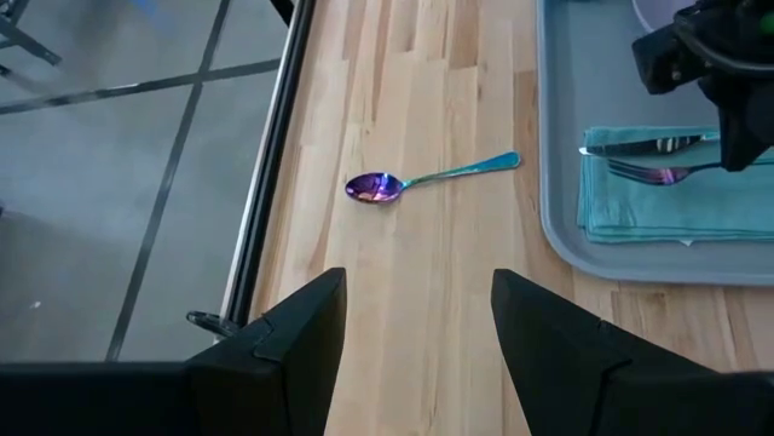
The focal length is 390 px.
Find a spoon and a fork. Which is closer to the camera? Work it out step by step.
Spoon: at (375, 187), depth ≈ 46.9 cm
Fork: at (668, 176), depth ≈ 37.4 cm
Comparison: 37.4 < 46.9
Answer: fork
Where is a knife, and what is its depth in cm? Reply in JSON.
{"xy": [662, 145], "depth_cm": 38.5}
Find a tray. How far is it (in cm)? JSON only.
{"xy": [593, 90], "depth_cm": 43.8}
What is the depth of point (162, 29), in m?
2.382
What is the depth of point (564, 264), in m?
0.388
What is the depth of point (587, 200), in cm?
39.0
